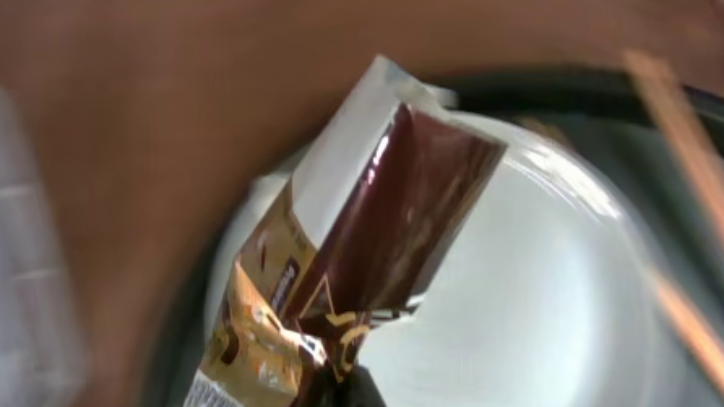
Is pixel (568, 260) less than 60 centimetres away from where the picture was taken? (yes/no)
yes

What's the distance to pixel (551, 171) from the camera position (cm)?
23.7 centimetres

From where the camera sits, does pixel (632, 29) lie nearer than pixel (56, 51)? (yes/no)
yes

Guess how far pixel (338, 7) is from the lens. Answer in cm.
27.1 centimetres

